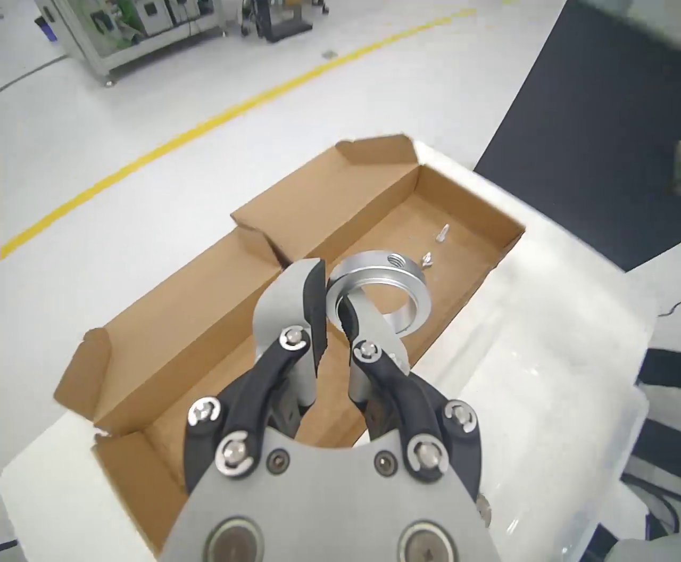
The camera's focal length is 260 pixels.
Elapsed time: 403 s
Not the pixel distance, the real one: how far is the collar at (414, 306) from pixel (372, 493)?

approx 9.1 centimetres

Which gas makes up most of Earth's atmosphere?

Nitrogen

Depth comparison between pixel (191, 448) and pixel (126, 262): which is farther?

I think pixel (126, 262).

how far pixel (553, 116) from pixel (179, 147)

My estimate is 193.6 centimetres.

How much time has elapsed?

403 seconds

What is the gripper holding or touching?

The gripper has a silver metal ring hooked over one of its fingers.

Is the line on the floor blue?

No, it's yellow.

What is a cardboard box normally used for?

It is normally used for storing or shipping things.

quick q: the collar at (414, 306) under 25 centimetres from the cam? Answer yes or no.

Yes.

